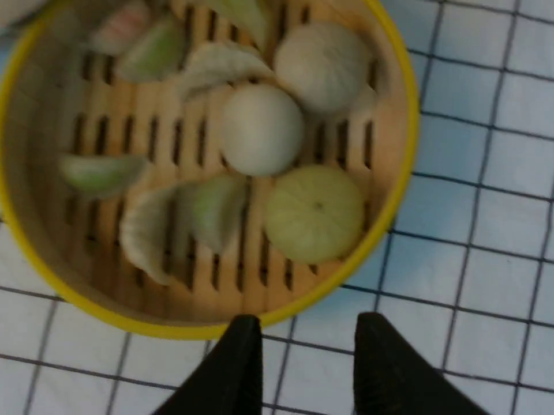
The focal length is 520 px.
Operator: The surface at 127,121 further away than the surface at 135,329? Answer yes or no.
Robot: yes
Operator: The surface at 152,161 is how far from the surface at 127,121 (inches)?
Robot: about 1.2 inches
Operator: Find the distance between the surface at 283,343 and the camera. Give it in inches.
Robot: about 12.3 inches
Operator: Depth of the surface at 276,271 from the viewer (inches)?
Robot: about 11.7 inches
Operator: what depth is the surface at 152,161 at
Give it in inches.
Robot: about 12.3 inches
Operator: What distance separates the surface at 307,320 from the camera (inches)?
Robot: about 12.4 inches
